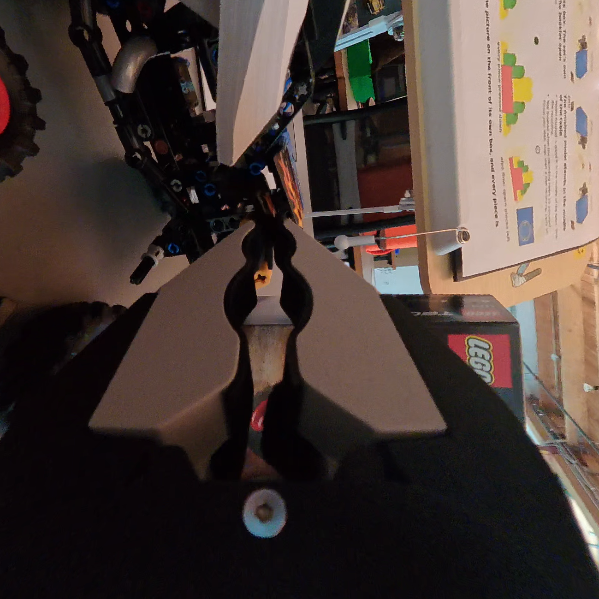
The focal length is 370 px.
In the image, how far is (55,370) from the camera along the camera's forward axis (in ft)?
0.394

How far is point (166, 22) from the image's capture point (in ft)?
0.344

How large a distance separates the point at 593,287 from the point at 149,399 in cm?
647.2

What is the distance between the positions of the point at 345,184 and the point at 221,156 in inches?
54.72

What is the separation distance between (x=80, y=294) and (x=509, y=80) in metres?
0.341

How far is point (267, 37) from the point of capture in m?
0.085

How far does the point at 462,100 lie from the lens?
0.266 meters

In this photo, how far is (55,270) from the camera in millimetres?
144

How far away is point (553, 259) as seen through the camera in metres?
0.374

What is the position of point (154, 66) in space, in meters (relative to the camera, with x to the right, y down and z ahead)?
(-0.050, -0.081, 0.115)

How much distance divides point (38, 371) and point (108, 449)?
80mm

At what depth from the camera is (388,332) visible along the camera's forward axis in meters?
0.087

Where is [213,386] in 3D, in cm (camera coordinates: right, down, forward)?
(-1.7, 1.6, 7.1)

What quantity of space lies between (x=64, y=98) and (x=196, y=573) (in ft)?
0.588

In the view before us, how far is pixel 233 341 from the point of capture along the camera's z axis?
0.081 metres

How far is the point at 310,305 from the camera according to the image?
0.304 ft

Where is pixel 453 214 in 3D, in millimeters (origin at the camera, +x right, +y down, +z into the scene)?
(108, -63, 269)
